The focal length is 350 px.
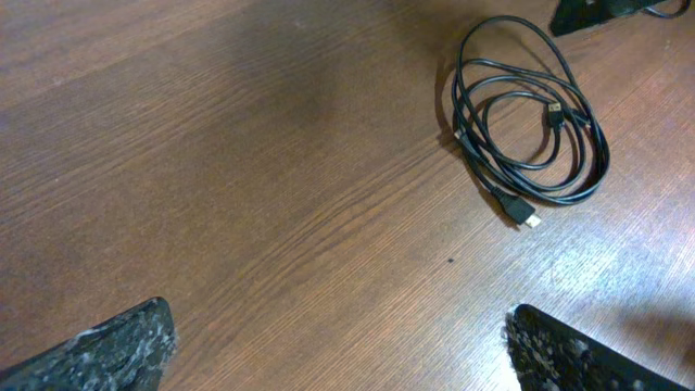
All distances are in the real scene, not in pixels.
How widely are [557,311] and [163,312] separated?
13.60 inches

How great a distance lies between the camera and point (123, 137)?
31.2 cm

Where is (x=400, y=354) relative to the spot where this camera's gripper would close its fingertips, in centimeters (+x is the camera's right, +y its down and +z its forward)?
(4.4, 9.5, 19.2)

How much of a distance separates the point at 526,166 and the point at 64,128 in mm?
438

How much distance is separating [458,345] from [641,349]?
18.2 centimetres

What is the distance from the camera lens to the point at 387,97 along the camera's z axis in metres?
0.378

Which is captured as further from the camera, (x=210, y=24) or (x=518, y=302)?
(x=210, y=24)

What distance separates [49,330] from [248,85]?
0.259 meters

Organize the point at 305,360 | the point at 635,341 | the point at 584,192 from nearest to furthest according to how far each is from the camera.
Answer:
the point at 305,360, the point at 635,341, the point at 584,192

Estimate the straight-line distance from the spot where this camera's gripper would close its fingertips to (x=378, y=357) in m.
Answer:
0.213

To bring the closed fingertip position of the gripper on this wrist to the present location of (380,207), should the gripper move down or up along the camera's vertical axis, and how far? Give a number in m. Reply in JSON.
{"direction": "up", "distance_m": 0.023}

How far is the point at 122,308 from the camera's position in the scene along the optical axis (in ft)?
0.867

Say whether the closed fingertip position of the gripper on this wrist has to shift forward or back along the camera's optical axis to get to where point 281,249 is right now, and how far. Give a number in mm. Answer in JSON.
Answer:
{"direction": "forward", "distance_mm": 206}

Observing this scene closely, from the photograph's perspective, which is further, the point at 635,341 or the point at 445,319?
the point at 635,341

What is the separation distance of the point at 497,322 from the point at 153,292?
289 mm

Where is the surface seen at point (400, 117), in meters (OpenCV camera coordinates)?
(0.055, -0.083, 0.371)

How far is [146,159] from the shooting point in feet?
1.013

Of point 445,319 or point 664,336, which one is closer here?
point 445,319

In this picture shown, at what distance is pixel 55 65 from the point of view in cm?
32.6

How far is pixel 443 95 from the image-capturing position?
1.287 ft

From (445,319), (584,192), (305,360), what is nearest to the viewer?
(305,360)

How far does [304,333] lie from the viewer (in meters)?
0.280

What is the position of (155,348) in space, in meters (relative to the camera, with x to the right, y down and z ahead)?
(-0.047, 0.037, 0.086)

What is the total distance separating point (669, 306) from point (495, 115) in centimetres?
25.7

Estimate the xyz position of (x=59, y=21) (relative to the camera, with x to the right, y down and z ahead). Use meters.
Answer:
(-0.283, -0.172, 0.343)

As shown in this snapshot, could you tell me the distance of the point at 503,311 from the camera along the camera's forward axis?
1.035 feet

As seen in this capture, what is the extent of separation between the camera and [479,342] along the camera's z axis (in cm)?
30.2
